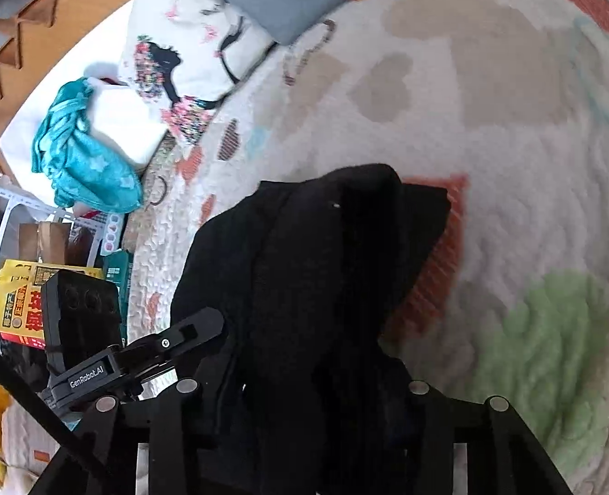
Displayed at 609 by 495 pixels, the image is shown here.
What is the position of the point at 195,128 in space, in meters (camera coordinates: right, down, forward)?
(-0.228, -0.255, 0.528)

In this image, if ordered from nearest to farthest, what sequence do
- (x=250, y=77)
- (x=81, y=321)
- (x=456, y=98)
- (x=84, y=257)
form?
(x=456, y=98), (x=81, y=321), (x=250, y=77), (x=84, y=257)

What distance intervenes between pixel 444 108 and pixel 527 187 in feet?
0.242

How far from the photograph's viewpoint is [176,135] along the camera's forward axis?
1.865 feet

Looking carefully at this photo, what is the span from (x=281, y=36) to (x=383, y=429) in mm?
466

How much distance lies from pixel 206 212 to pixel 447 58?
406mm

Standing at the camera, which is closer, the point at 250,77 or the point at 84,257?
the point at 250,77

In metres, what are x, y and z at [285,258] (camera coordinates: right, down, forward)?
(-0.008, 0.004, 0.110)

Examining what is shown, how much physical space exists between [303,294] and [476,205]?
9.7cm

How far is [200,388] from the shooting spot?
7.5 centimetres

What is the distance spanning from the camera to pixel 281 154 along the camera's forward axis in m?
0.286

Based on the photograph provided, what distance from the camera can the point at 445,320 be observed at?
120 mm

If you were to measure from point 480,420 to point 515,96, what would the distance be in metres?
0.161

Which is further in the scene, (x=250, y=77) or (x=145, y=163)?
(x=145, y=163)

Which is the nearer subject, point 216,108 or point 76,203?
point 216,108

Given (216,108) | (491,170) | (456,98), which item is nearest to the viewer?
(491,170)

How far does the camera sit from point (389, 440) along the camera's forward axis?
0.061 meters

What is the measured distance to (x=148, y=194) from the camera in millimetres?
706

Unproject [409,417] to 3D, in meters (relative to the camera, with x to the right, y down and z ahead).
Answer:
(0.030, 0.048, 0.065)

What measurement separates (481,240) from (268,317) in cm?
10.4

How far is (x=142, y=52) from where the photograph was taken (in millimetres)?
402

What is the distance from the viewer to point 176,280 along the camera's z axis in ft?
1.572

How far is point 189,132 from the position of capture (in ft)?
1.760
